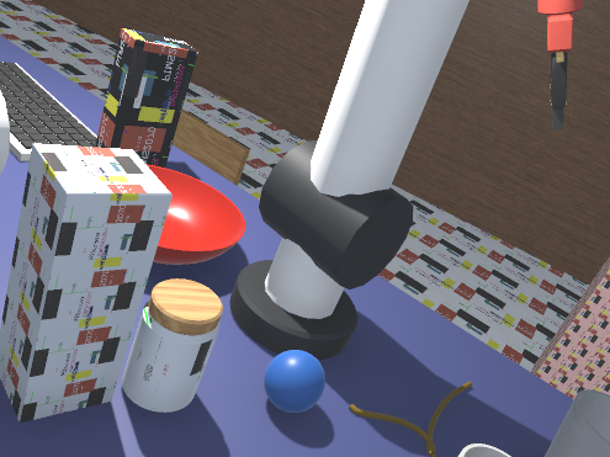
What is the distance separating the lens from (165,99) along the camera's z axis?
32.01 inches

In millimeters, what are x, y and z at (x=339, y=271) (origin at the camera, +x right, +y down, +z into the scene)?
(33, 41, 580)

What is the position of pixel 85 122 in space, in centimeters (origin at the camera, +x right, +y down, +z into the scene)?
(-33.6, -16.2, 95.6)

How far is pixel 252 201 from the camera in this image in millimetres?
928

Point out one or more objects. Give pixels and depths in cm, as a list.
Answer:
- jar (171, 345): 47.1 cm
- box (146, 95): 79.3 cm
- ball (295, 381): 53.3 cm

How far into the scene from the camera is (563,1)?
0.84 meters

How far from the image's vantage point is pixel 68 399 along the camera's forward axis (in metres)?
0.47

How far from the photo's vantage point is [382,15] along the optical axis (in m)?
0.51

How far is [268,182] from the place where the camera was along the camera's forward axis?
0.62 metres

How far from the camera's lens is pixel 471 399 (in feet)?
2.25

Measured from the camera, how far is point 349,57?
54.8cm
